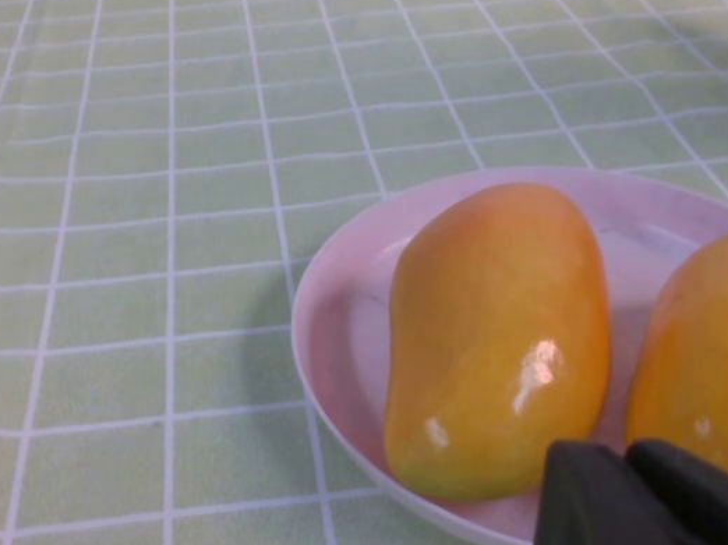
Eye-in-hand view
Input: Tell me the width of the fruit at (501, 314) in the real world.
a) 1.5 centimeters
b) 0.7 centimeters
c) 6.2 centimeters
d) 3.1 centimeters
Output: c
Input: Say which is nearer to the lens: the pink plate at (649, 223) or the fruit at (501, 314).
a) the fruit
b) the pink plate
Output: a
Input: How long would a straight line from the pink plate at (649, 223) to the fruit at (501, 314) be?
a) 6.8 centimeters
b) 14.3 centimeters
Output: b
